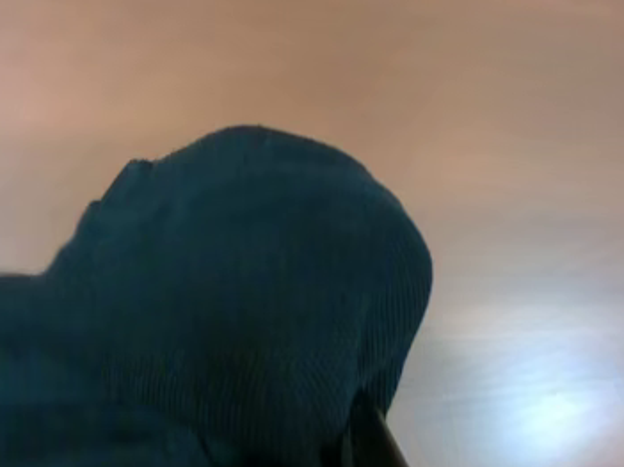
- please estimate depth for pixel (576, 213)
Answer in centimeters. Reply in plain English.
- Roughly 35.7 centimeters from the viewpoint.
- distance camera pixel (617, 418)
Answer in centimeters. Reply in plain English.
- 32.0 centimeters from the camera.
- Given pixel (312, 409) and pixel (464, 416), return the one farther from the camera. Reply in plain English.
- That's pixel (464, 416).
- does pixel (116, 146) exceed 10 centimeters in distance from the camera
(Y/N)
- Y
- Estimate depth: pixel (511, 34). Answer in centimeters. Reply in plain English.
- Somewhere near 38.6 centimeters.
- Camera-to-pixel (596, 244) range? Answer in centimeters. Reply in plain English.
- About 35.5 centimeters.
